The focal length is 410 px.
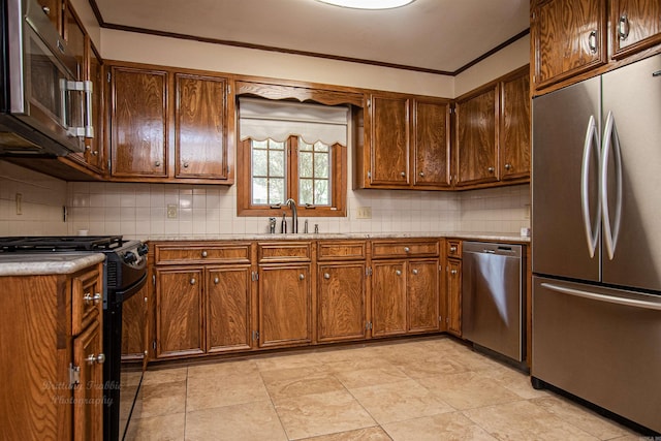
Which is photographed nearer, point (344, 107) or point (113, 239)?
point (113, 239)

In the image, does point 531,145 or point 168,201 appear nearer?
point 531,145

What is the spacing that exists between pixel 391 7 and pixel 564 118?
1.29m

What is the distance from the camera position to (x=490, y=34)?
321 centimetres

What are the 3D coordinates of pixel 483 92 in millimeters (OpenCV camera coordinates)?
(1323, -1105, 3520)

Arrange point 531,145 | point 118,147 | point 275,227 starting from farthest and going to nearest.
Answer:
point 275,227 > point 118,147 > point 531,145

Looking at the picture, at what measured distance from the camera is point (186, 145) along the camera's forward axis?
3131 millimetres

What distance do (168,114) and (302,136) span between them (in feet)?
3.79

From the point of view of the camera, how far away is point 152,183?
3.25 m

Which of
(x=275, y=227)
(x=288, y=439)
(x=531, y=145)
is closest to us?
(x=288, y=439)

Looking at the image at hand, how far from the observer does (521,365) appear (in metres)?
2.82

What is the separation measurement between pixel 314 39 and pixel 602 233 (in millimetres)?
2477

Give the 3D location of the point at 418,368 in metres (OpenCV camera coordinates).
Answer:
(0.62, 1.04, 2.87)

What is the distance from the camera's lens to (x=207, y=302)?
295 cm

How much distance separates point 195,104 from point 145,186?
783mm

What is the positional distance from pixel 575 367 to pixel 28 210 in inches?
125

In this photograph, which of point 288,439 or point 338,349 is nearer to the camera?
point 288,439

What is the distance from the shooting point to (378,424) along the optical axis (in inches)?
81.0

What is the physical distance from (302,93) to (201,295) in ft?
6.02

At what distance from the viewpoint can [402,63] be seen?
3799 millimetres

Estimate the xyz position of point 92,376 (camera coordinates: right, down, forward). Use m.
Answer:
(-0.79, 0.52, 1.35)

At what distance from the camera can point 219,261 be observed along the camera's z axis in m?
2.98

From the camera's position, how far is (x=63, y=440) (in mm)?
1139
